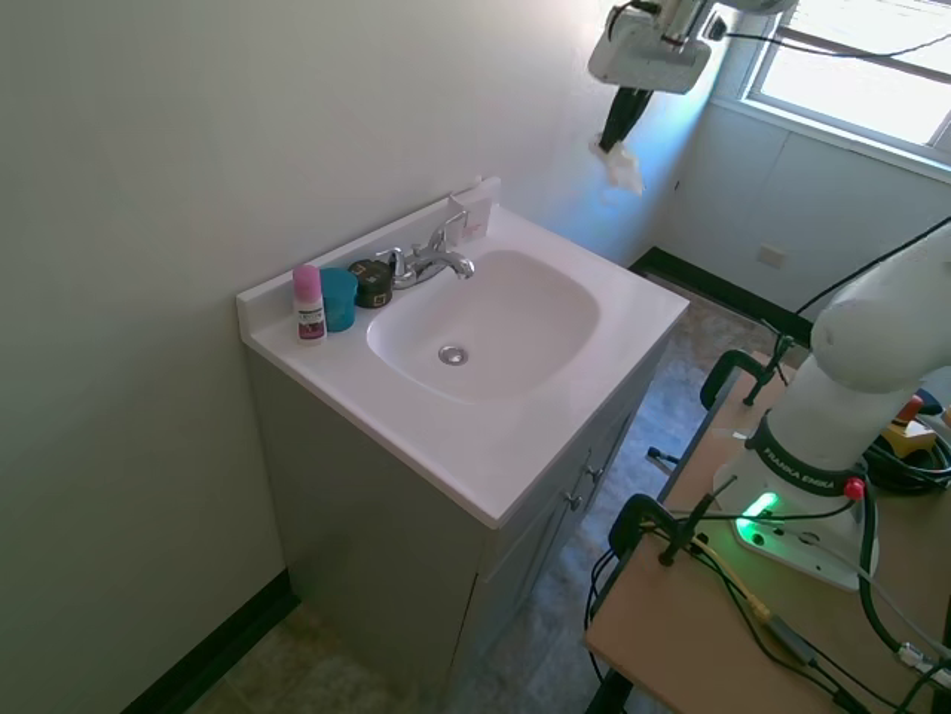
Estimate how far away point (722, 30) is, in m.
0.78
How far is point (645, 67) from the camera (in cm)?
77.7
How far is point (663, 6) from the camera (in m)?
0.72
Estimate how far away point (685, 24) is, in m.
0.73
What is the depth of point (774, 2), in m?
0.65
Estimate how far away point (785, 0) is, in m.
0.66
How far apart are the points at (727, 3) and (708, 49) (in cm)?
16.9
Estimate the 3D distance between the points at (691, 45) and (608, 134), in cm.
15.2
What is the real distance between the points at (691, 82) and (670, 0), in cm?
15.4
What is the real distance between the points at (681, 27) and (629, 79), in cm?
8.3
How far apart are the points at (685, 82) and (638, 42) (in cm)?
13.7
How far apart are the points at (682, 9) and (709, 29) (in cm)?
6.8
